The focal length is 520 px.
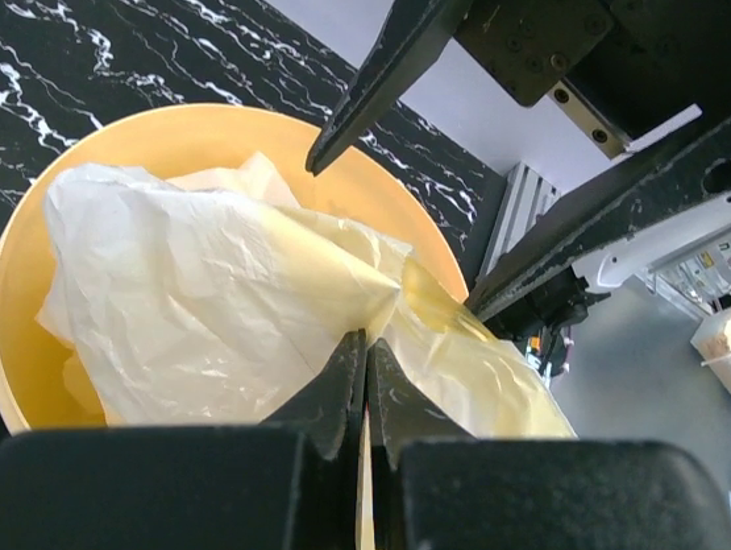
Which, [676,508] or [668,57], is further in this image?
[668,57]

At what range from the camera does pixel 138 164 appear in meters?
0.27

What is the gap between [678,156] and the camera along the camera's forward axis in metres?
0.13

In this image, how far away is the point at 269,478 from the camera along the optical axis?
34 mm

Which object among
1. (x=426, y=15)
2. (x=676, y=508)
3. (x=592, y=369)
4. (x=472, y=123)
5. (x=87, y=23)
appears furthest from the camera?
(x=472, y=123)

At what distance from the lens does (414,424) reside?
82mm

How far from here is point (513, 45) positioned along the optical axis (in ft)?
0.57

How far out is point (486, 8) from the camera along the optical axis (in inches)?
6.68

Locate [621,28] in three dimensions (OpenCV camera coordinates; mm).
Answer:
(77, -75, 153)

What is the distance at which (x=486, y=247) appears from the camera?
73.6 cm

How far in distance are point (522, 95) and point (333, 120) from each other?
0.08 metres

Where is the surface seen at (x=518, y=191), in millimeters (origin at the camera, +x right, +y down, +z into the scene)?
(243, -132, 812)

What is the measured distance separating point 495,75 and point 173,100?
497mm

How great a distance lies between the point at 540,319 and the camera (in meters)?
0.59

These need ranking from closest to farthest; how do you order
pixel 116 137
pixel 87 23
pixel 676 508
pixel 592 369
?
pixel 676 508, pixel 116 137, pixel 87 23, pixel 592 369

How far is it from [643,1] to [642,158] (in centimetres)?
4.1

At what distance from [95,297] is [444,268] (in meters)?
0.21

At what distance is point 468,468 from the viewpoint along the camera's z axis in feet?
0.10

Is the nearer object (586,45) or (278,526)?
(278,526)

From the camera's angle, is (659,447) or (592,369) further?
(592,369)

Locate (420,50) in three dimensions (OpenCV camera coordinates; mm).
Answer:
(16, -65, 150)

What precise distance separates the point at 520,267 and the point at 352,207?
0.20 m

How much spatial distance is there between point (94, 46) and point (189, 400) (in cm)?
56.2
